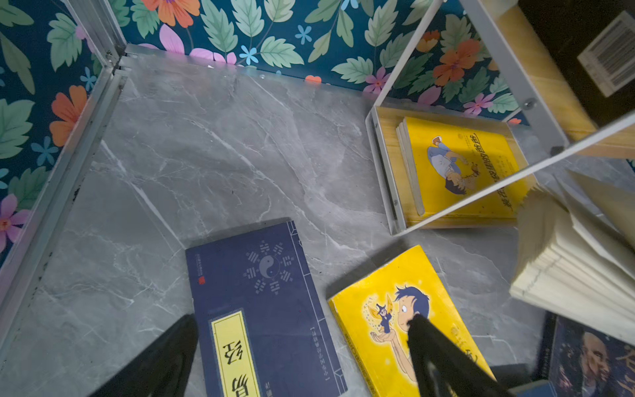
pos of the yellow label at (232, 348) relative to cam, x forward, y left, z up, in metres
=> 0.219, 0.071, -0.136
